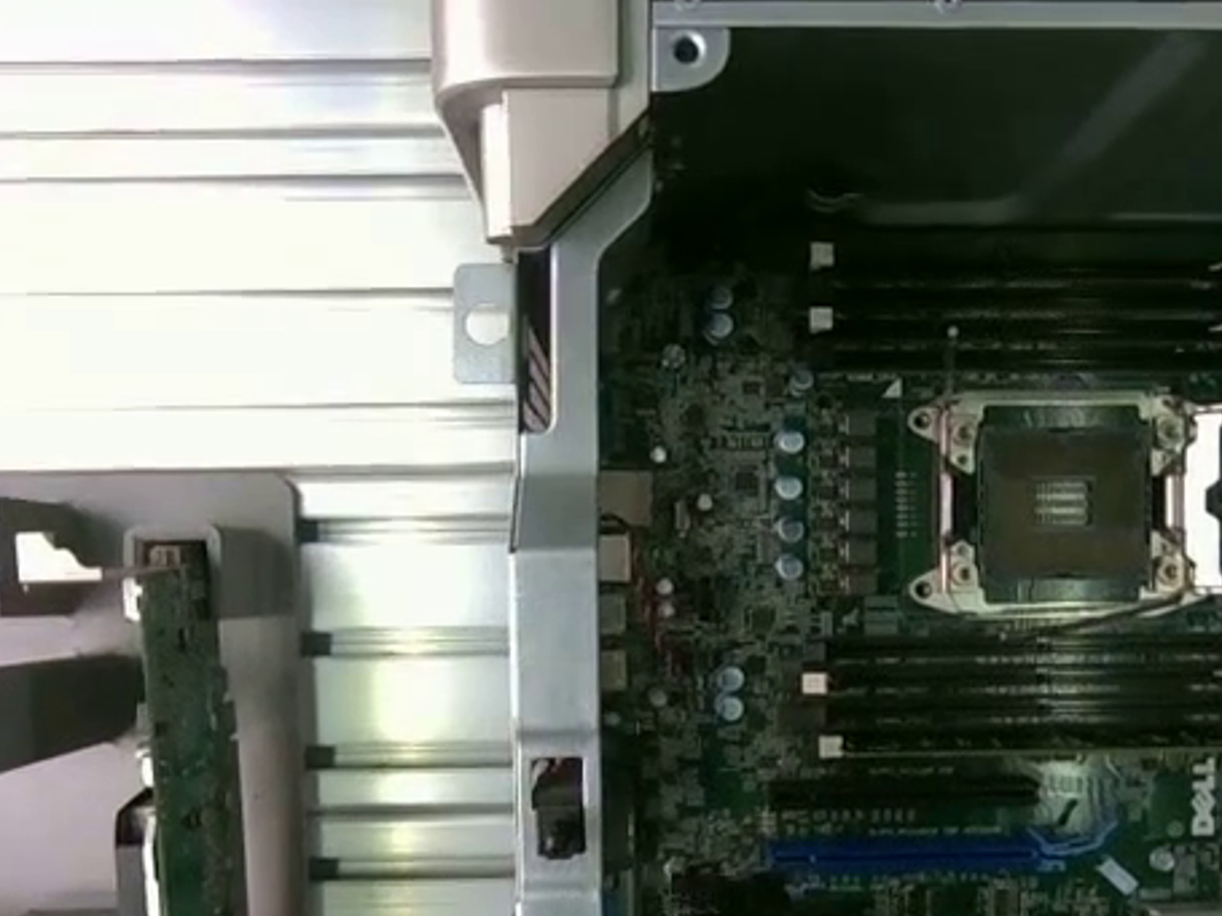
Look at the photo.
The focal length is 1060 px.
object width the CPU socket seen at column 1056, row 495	8.2 centimeters
